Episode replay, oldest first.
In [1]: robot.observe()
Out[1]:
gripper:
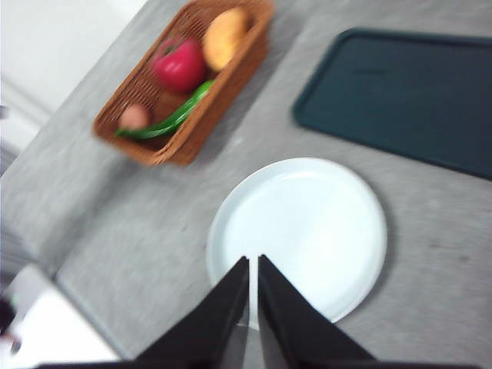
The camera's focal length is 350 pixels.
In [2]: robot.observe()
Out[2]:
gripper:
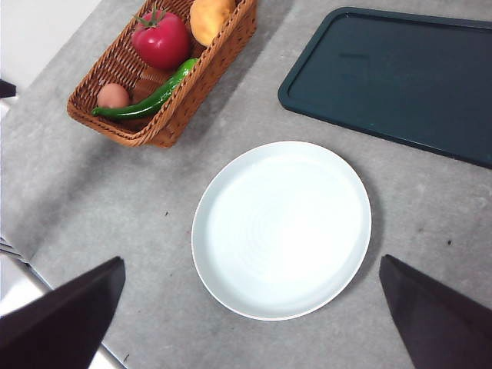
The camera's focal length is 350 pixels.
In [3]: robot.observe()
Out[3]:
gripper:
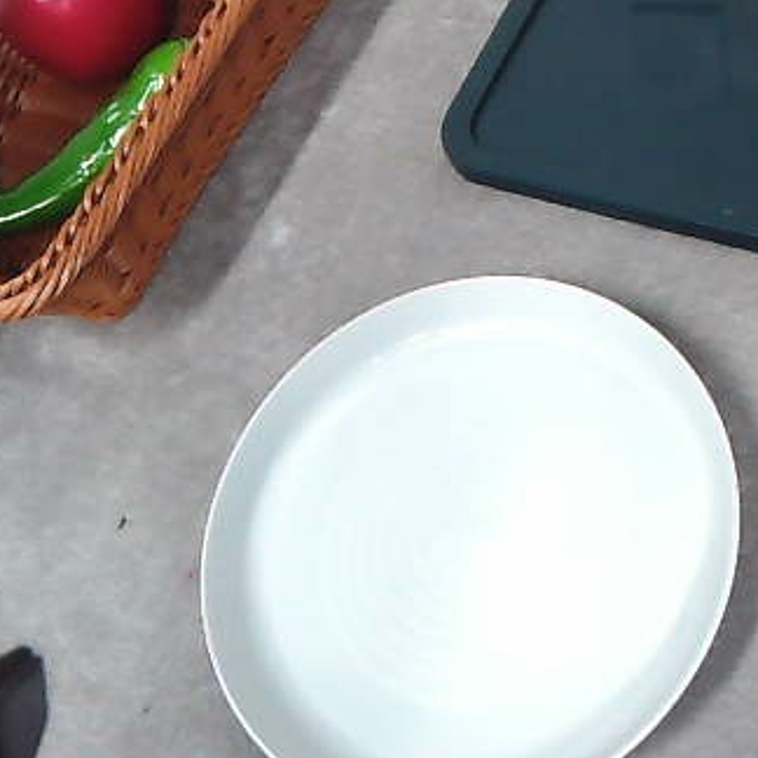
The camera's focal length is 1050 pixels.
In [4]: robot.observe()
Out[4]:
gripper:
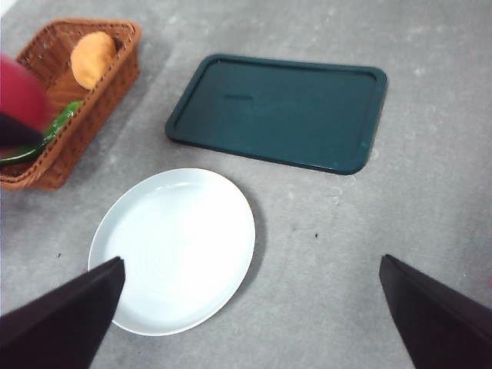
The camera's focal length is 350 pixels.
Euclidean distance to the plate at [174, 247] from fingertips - 27.7 centimetres
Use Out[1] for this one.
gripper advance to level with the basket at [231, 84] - 39.4 centimetres
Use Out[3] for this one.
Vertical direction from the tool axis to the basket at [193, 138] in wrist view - up
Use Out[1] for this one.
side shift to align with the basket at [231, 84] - left: 2.8 centimetres
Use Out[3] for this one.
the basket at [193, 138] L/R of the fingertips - left
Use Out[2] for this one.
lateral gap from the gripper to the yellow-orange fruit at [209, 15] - left: 5.6 centimetres
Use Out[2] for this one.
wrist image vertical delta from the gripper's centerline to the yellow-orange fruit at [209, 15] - up: 11.2 centimetres
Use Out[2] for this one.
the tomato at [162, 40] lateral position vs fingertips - left: 12.3 centimetres
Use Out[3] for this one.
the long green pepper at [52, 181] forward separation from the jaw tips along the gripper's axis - 35.7 centimetres
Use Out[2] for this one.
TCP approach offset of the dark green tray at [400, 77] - 29.4 centimetres
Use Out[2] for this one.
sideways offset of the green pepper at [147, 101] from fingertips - left: 14.0 centimetres
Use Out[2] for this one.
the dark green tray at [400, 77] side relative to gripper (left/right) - right
